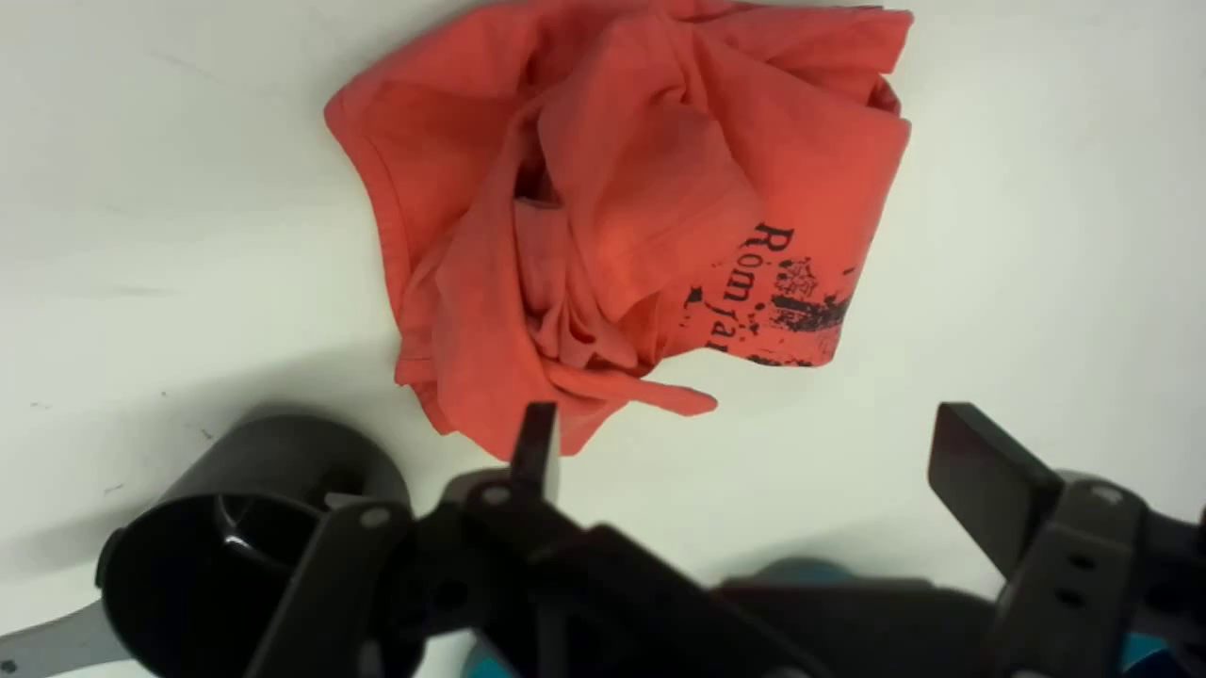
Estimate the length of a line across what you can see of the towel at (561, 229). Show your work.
Actual size ≈ 22.0 cm
Opposite edges: (379, 229), (873, 229)
Apparent size = 873 − 379 = 494 px
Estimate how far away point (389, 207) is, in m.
0.31
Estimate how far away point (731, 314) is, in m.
0.33
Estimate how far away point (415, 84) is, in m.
0.28
